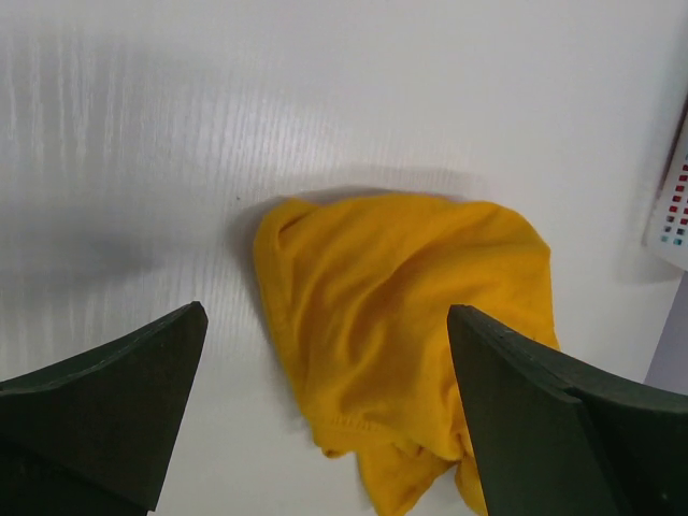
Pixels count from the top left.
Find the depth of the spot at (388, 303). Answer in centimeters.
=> 19.2 cm
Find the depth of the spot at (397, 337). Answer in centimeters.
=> 19.2 cm
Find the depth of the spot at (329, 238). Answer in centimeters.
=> 18.4 cm
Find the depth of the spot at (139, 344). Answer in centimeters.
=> 10.3 cm
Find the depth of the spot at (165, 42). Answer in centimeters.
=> 14.7 cm
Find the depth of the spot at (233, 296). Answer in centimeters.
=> 18.9 cm
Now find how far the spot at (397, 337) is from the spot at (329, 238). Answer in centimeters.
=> 5.4 cm
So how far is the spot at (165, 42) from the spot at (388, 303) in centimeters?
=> 13.5 cm
